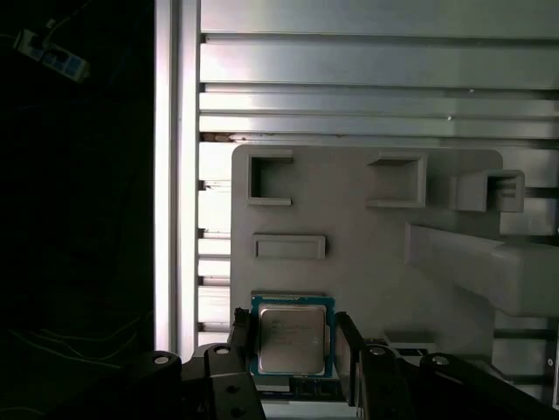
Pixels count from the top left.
Query: which one is more distant the cpu @ (293, 337) or the point at (147, 175)
Result: point at (147, 175)
Query: In this picture, how far from the camera is the point at (218, 316), in inches? Leave out the unit.
Result: 11.5
Query: Farther one, the point at (454, 371) or the point at (495, 222)?
Result: point at (495, 222)
Query: For the point at (409, 13) and the point at (127, 165), whose distance to the camera is larger?
Result: point at (127, 165)
Query: Depth reading at the point at (369, 277), in inches? Leave out the unit.
Result: 11.1
Query: Taking depth into account, what's the distance between the point at (147, 175) and the cpu @ (293, 337), in inches? Leave out the unit.
Result: 42.7
